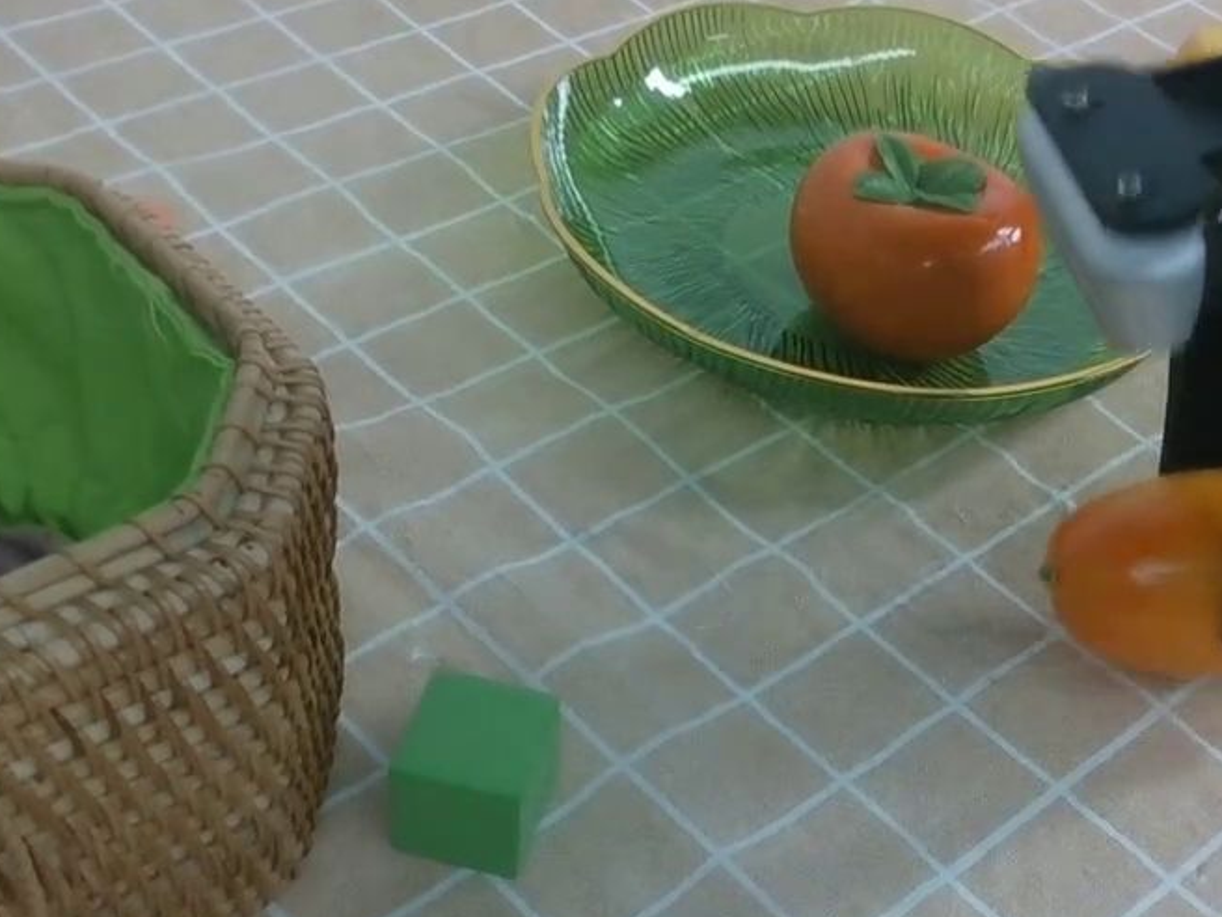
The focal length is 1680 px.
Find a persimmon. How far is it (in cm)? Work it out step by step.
Position in the image: (917, 246)
Edge pixels: (796, 194), (1027, 303)
Size in pixels = √((1027 - 796)² + (303 - 194)²) = 255 px
Real size ≈ 8.9 cm
Distance = focal length × real size / size in pixels = 1680 × 8.9 / 255 = 58.6 cm
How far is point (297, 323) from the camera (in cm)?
61.4
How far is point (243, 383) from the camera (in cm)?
36.6
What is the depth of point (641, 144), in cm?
67.8
